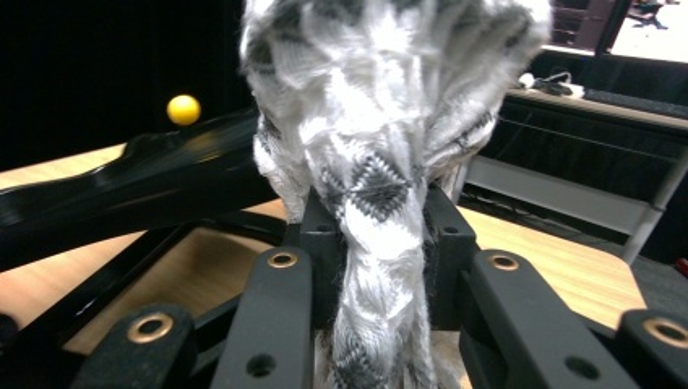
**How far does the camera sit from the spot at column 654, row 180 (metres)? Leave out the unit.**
1.37

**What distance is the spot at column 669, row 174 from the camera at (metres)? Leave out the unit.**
1.34

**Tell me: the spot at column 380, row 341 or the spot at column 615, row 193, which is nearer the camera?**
spot at column 380, row 341

